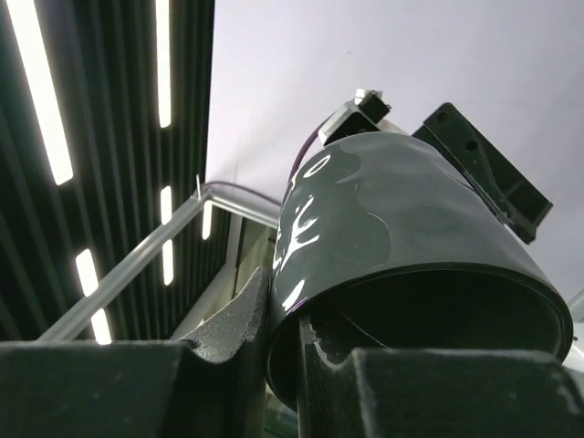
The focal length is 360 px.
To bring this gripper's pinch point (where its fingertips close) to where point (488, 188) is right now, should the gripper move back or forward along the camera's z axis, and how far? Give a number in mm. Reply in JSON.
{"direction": "forward", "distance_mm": 61}

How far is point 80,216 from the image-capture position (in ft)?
7.048

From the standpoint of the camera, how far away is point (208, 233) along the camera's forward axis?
12.783 ft

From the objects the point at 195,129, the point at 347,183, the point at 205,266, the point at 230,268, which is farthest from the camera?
the point at 230,268

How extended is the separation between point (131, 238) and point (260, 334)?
9.615 ft

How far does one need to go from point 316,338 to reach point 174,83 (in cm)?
280.8

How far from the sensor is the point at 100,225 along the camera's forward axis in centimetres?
235.7

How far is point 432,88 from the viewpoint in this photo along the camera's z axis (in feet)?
2.142

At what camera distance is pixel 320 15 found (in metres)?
0.648

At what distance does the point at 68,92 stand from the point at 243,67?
1474mm

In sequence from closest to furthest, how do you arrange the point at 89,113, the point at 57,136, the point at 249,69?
the point at 249,69, the point at 57,136, the point at 89,113

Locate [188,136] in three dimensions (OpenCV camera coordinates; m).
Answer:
(-0.862, -0.713, 2.971)

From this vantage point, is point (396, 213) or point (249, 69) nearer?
point (396, 213)

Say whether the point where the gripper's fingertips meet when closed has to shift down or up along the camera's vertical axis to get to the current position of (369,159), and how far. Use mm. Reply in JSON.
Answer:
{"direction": "up", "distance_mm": 42}

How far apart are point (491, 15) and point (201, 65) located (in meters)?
2.607

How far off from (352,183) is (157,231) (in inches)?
31.20

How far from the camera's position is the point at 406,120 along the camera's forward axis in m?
0.703

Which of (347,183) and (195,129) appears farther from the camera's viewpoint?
(195,129)

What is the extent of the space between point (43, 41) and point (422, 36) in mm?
1697

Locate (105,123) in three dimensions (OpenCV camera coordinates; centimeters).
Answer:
(-109.2, -57.6, 207.5)

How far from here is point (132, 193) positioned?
255.4 cm

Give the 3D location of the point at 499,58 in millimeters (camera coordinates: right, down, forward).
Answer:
(348, -274, 593)

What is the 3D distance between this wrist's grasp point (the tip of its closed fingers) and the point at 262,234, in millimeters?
4368

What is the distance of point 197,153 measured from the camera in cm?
323.4

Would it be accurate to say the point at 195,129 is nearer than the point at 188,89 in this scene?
No

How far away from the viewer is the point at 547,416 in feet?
0.101

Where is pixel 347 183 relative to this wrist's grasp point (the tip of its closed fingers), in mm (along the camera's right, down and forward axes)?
(22, -33, -33)
